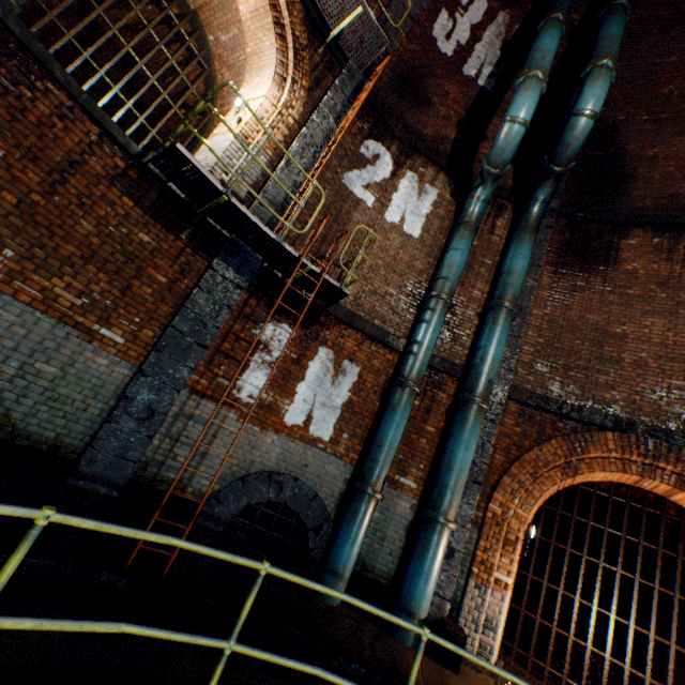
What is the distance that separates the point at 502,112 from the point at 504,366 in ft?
23.5

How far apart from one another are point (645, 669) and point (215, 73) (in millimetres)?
15572

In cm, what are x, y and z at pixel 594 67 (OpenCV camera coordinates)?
(477, -520, 648)

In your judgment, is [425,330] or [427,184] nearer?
[425,330]

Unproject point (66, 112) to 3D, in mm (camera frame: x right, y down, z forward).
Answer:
(-3445, -2870, 4281)

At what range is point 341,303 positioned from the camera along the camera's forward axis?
706 centimetres

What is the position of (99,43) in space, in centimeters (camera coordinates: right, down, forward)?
(-461, -567, 649)

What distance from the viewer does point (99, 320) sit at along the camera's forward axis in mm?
4793

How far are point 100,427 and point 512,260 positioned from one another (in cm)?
815

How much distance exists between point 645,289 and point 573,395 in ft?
9.47

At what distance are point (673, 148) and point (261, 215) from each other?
9914 mm

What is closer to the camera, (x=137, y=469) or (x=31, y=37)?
(x=31, y=37)

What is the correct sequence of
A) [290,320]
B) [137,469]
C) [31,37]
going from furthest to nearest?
[290,320], [137,469], [31,37]

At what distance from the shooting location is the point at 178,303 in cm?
548

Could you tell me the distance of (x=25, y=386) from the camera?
4.30 m

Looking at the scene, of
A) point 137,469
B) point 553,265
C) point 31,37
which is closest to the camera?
point 31,37

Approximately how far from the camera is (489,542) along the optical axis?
5848mm

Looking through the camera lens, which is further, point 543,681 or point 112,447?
point 543,681

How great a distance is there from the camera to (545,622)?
732cm

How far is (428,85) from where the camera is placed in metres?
8.84

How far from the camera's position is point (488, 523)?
5.96m

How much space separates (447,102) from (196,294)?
8.35 m

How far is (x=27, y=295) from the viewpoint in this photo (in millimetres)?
4234
